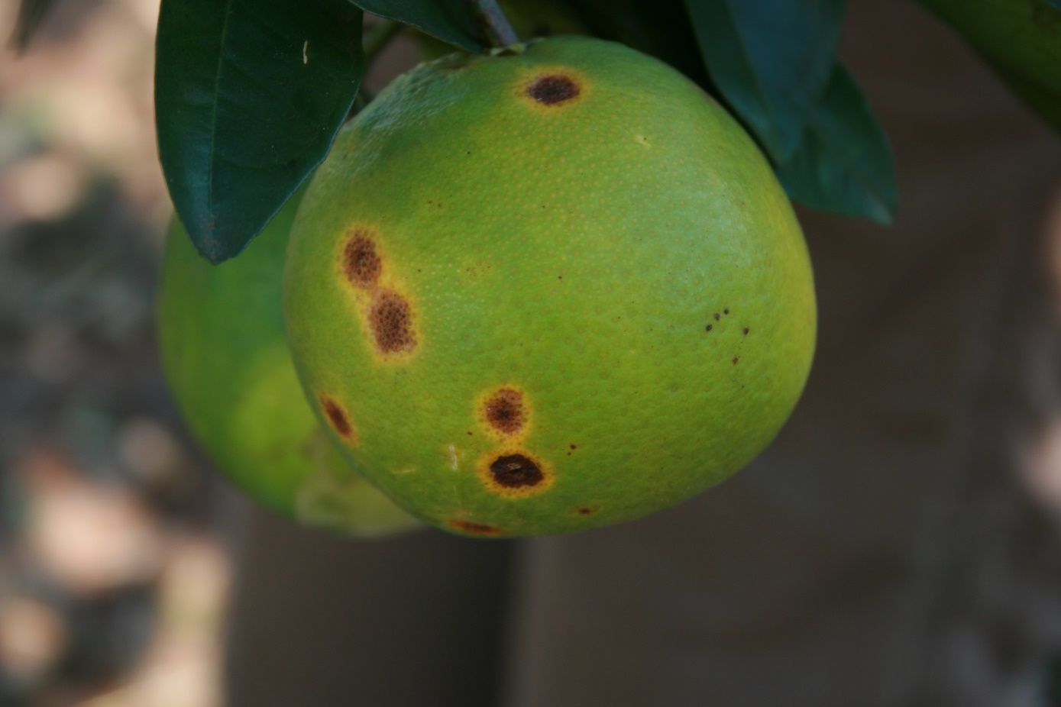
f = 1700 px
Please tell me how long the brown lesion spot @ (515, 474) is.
0.4 inches
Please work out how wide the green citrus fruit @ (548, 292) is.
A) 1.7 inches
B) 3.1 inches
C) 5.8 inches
B
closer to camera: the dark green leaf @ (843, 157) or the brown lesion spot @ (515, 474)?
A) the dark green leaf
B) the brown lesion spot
B
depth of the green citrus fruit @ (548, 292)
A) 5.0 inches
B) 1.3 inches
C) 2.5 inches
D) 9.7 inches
D
